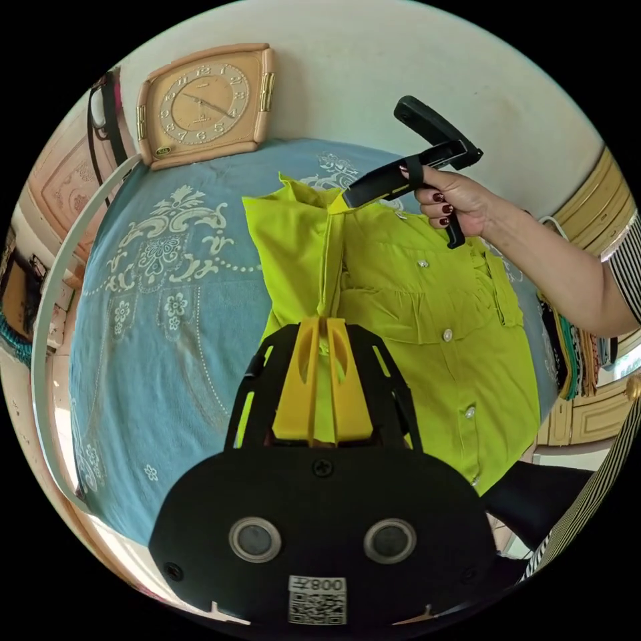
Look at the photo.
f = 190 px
Operator: Tell me the distance from the viewpoint to point (346, 394). Report lengths in centimetres. Digits only.
Robot: 7.5
Operator: Tell me the distance from the viewpoint to point (196, 331). Report lengths in centimetres. Digits only.
Robot: 18.7
Operator: Tell me the distance from the viewpoint to the lime-green buttoned shirt located at (428, 313). Report lengths in centimetres. Digits only.
Robot: 23.4
